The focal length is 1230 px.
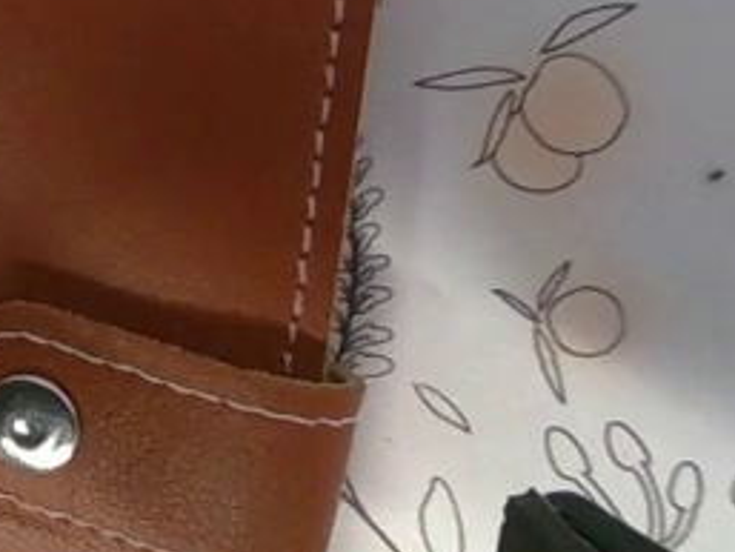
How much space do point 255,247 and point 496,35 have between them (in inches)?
1.17

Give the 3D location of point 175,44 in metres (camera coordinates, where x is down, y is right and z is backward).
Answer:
(-0.020, -0.017, -0.108)

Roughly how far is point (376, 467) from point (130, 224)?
0.121ft

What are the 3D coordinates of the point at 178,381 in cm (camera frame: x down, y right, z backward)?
(0.9, -1.7, -11.1)

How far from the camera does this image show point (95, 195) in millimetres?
110

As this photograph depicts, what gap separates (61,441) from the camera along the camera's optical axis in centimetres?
11.2

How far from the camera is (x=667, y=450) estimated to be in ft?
0.416

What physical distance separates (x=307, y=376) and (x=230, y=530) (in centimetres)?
1.6

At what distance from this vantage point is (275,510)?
0.373 feet

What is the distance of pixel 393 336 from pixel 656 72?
0.113ft

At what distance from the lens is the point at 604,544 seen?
0.293ft

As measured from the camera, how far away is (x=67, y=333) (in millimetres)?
111

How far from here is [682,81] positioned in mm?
117

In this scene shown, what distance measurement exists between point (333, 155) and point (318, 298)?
0.013 metres

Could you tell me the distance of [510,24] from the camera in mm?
117

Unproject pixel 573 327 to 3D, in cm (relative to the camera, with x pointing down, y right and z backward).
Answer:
(0.4, 1.8, -12.4)

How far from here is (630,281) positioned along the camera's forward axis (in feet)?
0.402

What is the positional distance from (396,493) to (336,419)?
1.9cm
